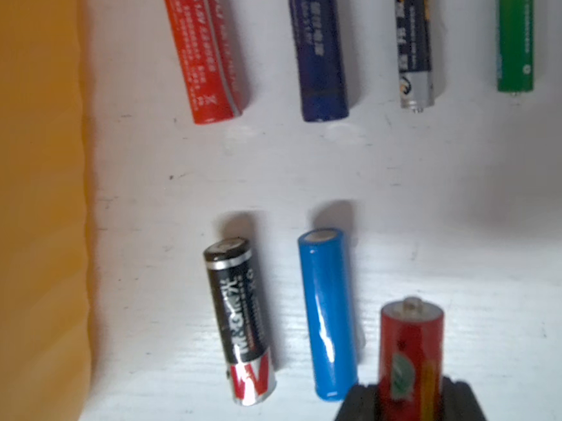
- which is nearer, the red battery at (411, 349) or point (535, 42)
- The red battery at (411, 349)
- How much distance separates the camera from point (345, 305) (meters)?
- 0.133 meters
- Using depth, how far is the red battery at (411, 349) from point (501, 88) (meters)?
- 0.070 meters
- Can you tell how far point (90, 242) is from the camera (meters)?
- 0.164 meters
